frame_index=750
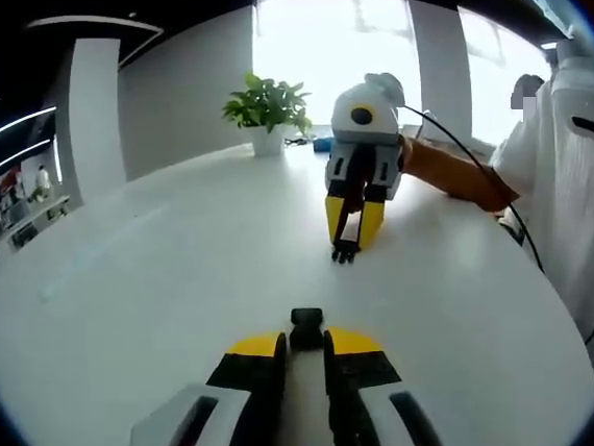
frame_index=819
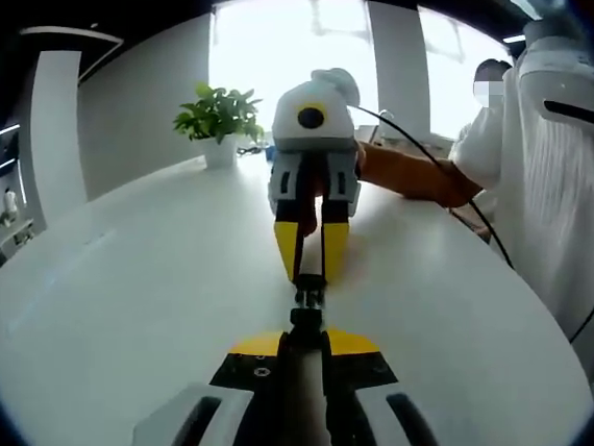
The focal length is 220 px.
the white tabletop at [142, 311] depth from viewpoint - 14.4 centimetres
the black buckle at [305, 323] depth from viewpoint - 13.0 centimetres
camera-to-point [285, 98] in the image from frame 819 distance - 17.4 centimetres
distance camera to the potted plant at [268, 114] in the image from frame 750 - 74.5 centimetres
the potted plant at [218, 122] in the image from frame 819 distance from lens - 71.0 centimetres
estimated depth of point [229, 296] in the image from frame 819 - 16.6 centimetres
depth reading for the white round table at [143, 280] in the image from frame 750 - 17.6 centimetres
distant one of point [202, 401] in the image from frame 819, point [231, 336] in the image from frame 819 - point [231, 336] in the image from frame 819
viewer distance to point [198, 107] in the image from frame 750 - 213.6 centimetres
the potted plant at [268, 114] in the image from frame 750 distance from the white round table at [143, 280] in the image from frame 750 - 73.4 centimetres
